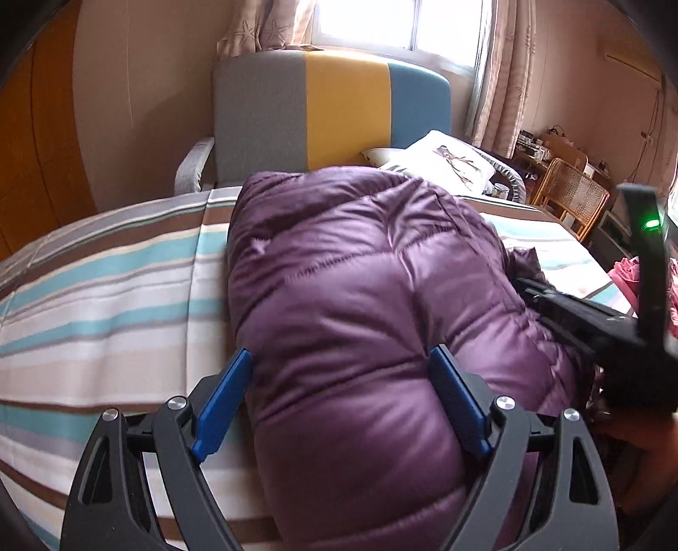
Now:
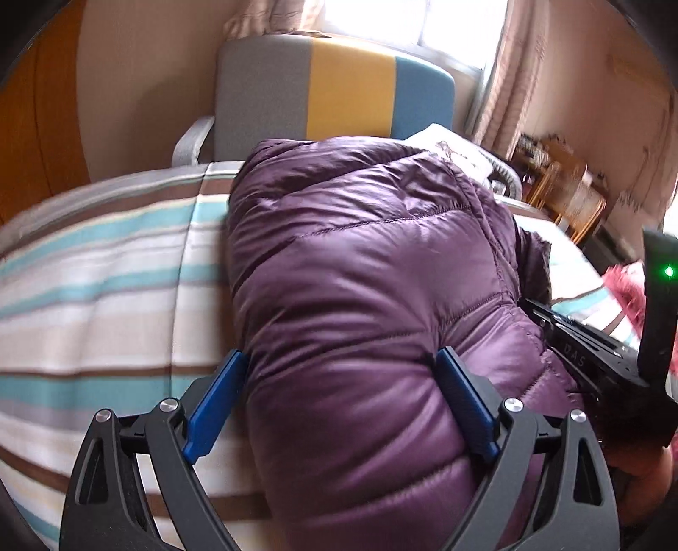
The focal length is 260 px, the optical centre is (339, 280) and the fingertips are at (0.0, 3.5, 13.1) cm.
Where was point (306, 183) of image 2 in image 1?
[294, 220]
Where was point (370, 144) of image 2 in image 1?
[357, 175]
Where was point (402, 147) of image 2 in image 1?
[388, 176]
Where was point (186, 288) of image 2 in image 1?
[195, 323]
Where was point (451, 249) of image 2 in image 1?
[439, 273]
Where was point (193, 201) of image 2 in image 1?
[197, 231]
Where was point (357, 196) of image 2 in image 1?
[342, 231]
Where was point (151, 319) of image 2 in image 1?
[164, 355]
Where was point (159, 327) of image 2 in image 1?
[173, 363]
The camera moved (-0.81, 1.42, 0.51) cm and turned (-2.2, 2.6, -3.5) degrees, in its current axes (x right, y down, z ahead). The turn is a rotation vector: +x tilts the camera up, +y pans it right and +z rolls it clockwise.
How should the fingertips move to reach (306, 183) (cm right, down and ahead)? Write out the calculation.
Match in image 1: (294, 220)
Lens distortion: too large to triangulate
Depth ~ 16.1 cm
Right of the camera ~ -2.2 cm
Down from the camera ~ -6.4 cm
Offset = (right, down, depth) - fingertips = (-2.2, -6.4, 16.1) - (0.0, 3.5, 13.1) = (-2.2, -9.9, 3.0) cm
Is that point where the fingertips would close? no
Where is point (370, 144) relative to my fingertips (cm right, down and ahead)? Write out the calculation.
Match in image 1: (357, 175)
Lens distortion: too large to triangulate
Depth ~ 18.8 cm
Right of the camera ~ 2.6 cm
Down from the camera ~ -11.0 cm
Offset = (right, down, depth) - fingertips = (2.6, -11.0, 18.8) - (0.0, 3.5, 13.1) = (2.6, -14.5, 5.7) cm
Is that point where the fingertips would close? no
